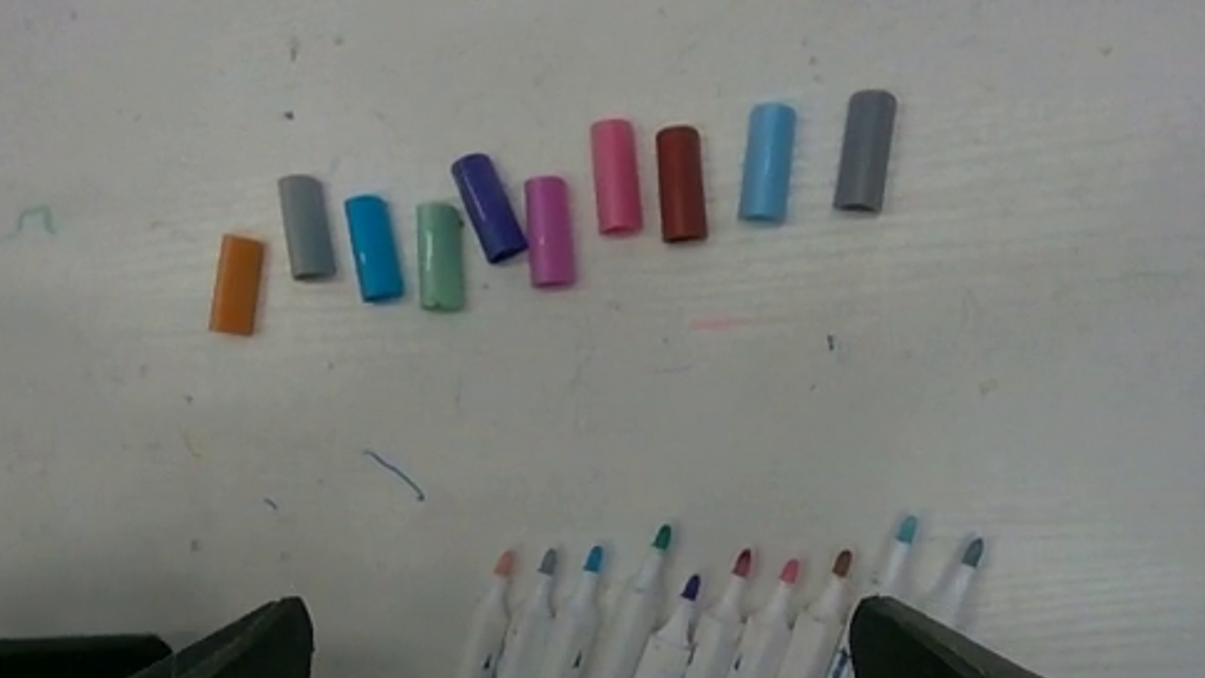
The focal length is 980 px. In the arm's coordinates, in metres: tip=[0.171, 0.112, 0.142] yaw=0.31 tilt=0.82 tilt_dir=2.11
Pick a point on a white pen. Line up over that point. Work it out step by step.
White pen: pixel (483, 644)
Going straight down, the gripper lands at: (696, 489)
Offset right in the picture ≈ -0.064 m
Offset up in the picture ≈ -0.050 m
Picture right, in the arm's axes = (cos(yaw), sin(yaw)) = (cos(0.31), sin(0.31)) = (0.952, 0.305)
Picture up, in the arm's axes = (-sin(yaw), cos(yaw)) = (-0.305, 0.952)
Move = offset right × picture right + offset up × picture up = -0.064 × (0.952, 0.305) + (-0.050) × (-0.305, 0.952) = (-0.046, -0.067) m
Goal = tip + move = (0.171, 0.112) + (-0.046, -0.067) = (0.125, 0.045) m
Length of the move = √((-0.046)² + (-0.067)²) = 0.081 m
Lined up to begin with (within 0.02 m)? 0.081 ≥ 0.02, so no
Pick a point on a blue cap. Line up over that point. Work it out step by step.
Blue cap: pixel (771, 135)
Going straight down, the gripper lands at: (696, 489)
Offset right in the picture ≈ 0.020 m
Offset up in the picture ≈ 0.096 m
Picture right, in the arm's axes = (cos(yaw), sin(yaw)) = (cos(0.31), sin(0.31)) = (0.952, 0.305)
Picture up, in the arm's axes = (-sin(yaw), cos(yaw)) = (-0.305, 0.952)
Move = offset right × picture right + offset up × picture up = 0.020 × (0.952, 0.305) + 0.096 × (-0.305, 0.952) = (-0.010, 0.097) m
Goal = tip + move = (0.171, 0.112) + (-0.010, 0.097) = (0.161, 0.209) m
Length of the move = √((-0.010)² + 0.097²) = 0.098 m
Lined up to begin with (within 0.02 m)? 0.098 ≥ 0.02, so no
